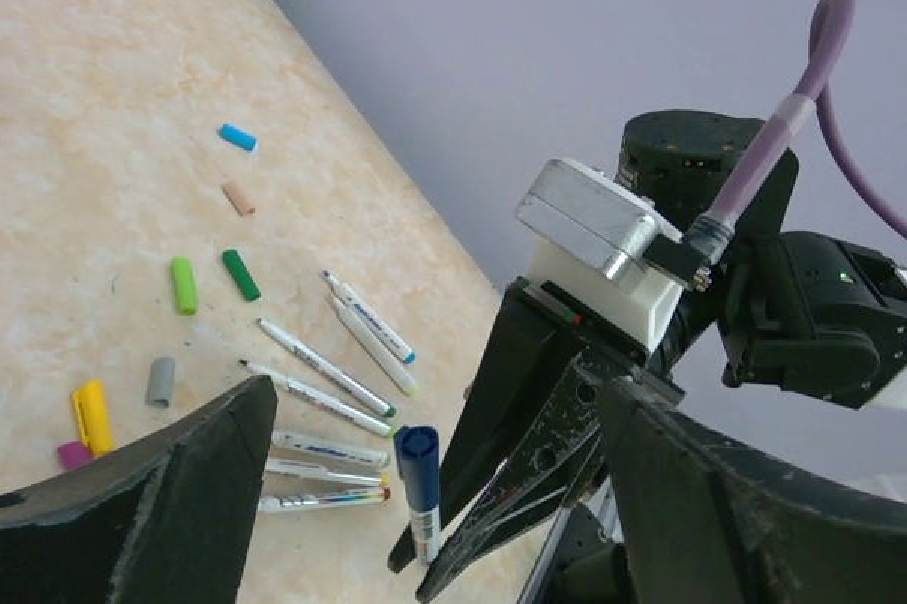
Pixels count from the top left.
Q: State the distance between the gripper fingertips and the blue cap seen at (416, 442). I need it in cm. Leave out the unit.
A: 2.8
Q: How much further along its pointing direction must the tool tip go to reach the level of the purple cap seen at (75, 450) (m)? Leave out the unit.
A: 0.056
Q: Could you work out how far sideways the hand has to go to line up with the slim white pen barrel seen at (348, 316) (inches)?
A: left 3.0
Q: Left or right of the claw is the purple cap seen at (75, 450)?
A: left
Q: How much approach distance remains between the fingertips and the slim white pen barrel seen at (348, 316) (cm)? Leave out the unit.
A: 24.0
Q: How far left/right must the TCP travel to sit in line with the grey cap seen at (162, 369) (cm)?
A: left 16.9
